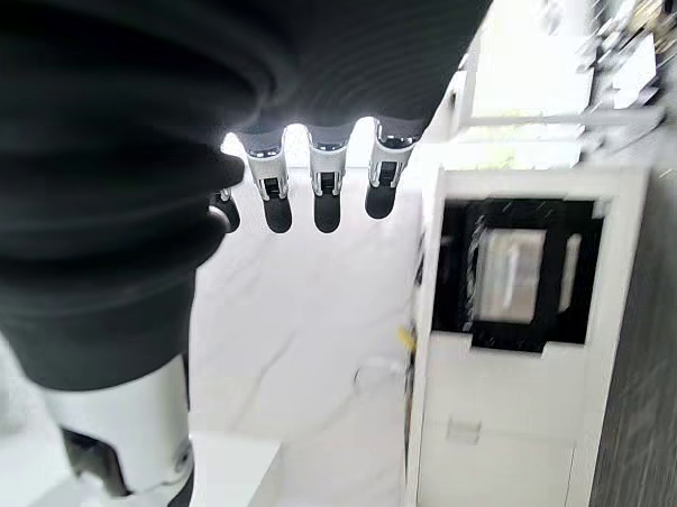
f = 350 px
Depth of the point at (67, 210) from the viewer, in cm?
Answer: Roughly 4.7 centimetres from the viewpoint.
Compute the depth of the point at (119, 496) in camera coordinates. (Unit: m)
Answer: About 0.066 metres from the camera.
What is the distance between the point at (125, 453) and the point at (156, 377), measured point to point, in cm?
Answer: That's roughly 1.6 centimetres.
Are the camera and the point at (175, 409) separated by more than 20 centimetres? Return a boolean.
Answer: False
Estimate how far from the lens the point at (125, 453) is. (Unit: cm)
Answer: Depth: 6.2 centimetres.
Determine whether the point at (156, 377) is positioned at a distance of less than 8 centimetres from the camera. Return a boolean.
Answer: True
